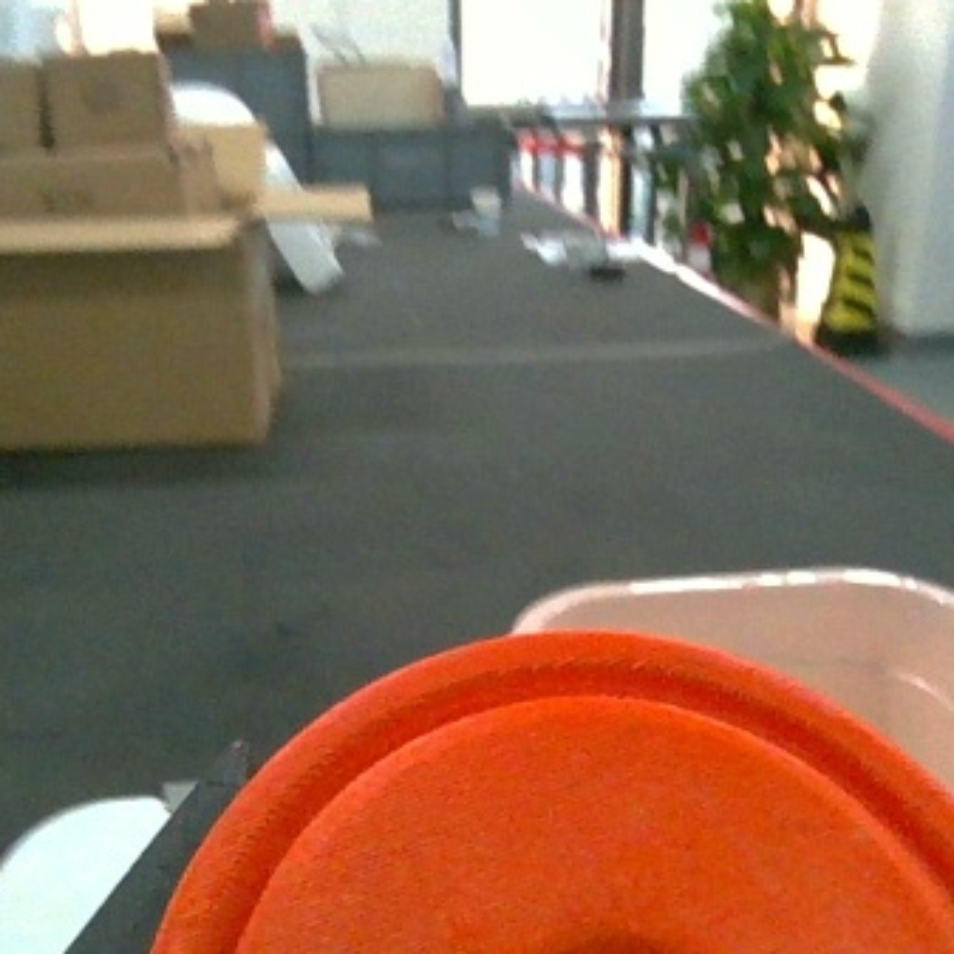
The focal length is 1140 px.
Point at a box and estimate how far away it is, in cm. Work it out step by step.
Location: (108, 97)
Opposite edges: (106, 55), (111, 145)
Span in the image = sqrt((111 - 106)**2 + (145 - 55)**2) = 90 px
Physical span ~ 8.8 cm
Depth = focal length * physical span / span in the image = 1140 * 8.8 / 90 = 111.5 cm
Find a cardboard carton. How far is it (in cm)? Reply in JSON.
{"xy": [103, 182], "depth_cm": 119.4}
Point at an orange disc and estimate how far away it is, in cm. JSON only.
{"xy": [587, 907], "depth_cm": 6.6}
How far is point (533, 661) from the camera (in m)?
0.068
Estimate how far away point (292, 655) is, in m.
0.841
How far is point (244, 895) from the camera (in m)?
0.065
